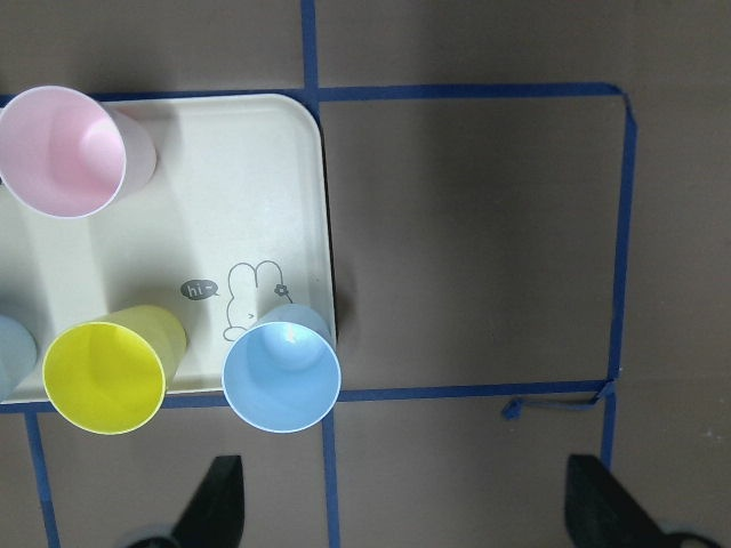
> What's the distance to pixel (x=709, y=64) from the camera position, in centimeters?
Roughly 39.5 centimeters.
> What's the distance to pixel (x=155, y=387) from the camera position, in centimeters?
Roughly 38.1 centimeters.
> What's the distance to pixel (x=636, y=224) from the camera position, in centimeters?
Roughly 42.0 centimeters.
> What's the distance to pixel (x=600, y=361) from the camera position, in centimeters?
Roughly 44.4 centimeters.
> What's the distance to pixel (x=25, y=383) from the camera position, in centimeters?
Roughly 42.0 centimeters.
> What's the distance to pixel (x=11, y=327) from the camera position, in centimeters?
Roughly 39.5 centimeters.
